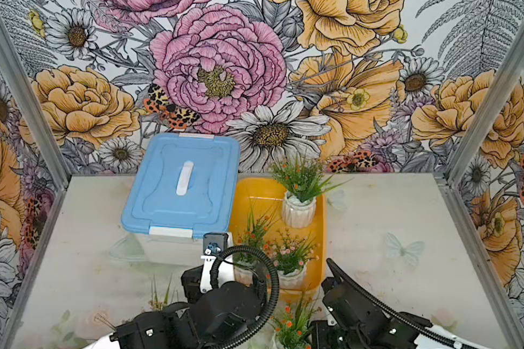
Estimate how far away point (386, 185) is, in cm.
124.1
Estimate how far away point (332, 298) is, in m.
0.677
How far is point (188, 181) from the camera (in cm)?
97.6
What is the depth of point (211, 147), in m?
1.064
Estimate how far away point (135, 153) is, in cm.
123.3
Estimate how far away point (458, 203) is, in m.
1.243
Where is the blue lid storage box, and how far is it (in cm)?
(183, 186), 96.8 cm
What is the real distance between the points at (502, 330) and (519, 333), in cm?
8.2
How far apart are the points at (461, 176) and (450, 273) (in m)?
0.377
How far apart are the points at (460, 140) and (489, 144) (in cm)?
8.9
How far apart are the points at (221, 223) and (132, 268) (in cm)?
29.9
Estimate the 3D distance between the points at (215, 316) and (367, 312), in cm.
30.3
